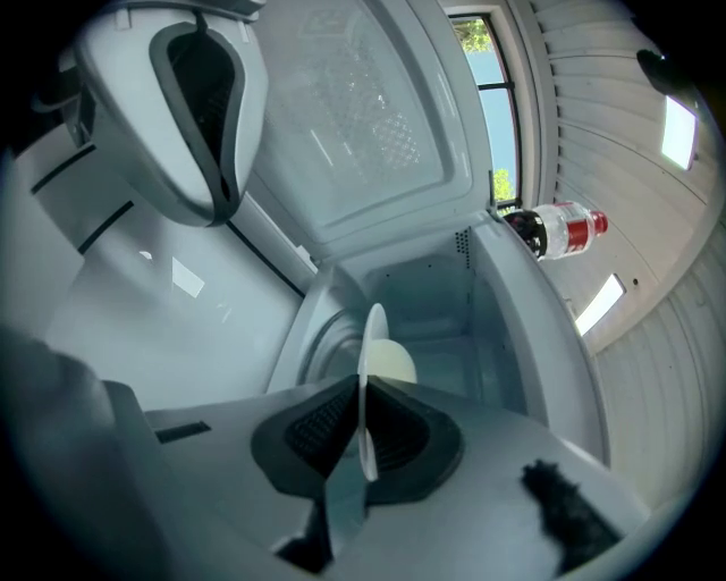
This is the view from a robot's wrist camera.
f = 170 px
depth of pixel (222,304)	13.1 centimetres
depth at pixel (346,405)	9.0 centimetres
lens-to-pixel (391,212) distance	17.2 centimetres
pixel (253,331)/pixel (523,304) farther from lens	pixel (253,331)
